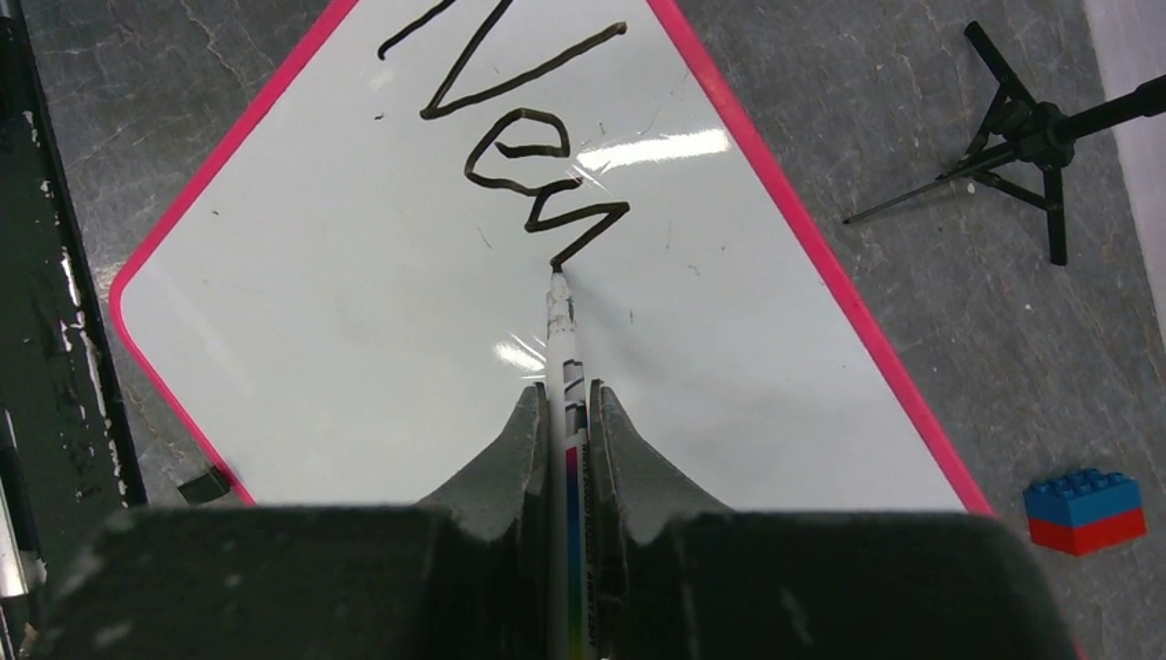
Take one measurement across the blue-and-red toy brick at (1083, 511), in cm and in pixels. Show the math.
Actual span ~ 5.1 cm
Opposite edges: (1073, 474), (1095, 550)
Apparent span = sqrt((1095 - 1073)**2 + (550 - 474)**2) = 79 px
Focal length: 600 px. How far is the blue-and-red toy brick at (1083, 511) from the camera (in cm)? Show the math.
Depth = focal length * actual span / apparent span = 600 * 5.1 / 79 = 38.7 cm
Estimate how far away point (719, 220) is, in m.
0.170
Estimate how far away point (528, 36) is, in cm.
17.0
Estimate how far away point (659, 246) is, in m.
0.179
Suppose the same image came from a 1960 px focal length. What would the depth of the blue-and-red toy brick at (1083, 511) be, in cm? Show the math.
Depth = focal length * actual span / apparent span = 1960 * 5.1 / 79 = 126.5 cm
